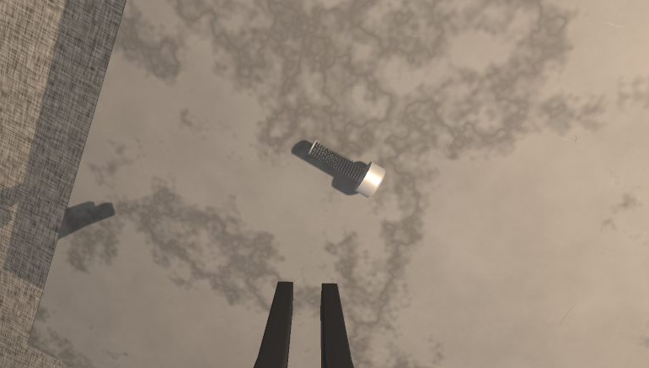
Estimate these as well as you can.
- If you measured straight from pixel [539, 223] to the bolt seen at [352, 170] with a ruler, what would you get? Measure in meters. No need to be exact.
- Roughly 0.18 meters.
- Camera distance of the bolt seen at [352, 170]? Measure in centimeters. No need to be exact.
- 31 centimeters from the camera.
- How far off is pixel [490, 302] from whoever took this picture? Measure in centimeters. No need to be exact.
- 35 centimeters, roughly.
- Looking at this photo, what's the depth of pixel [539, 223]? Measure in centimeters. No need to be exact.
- That's 32 centimeters.
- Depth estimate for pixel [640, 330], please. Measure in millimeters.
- 340 millimeters or so.
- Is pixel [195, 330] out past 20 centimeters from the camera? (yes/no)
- Yes.
